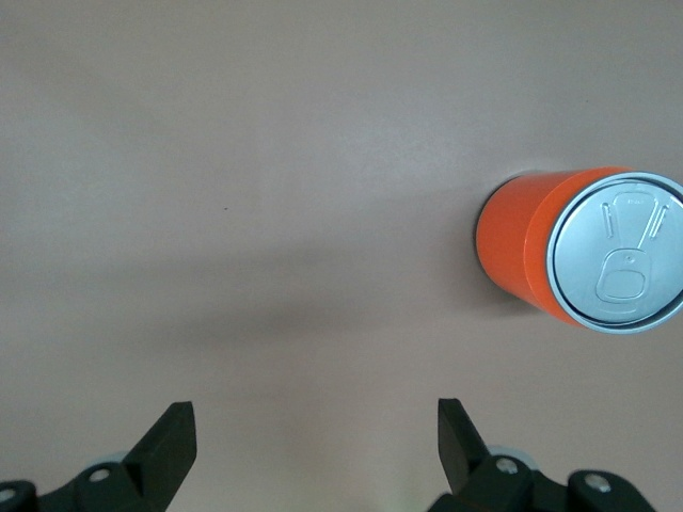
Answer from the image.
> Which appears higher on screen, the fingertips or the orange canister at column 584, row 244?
The orange canister at column 584, row 244 is higher in the picture.
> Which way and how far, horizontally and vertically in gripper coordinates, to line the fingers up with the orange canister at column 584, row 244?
It's 25.4 centimetres to the right and 4.4 centimetres up.
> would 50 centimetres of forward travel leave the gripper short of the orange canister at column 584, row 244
No.
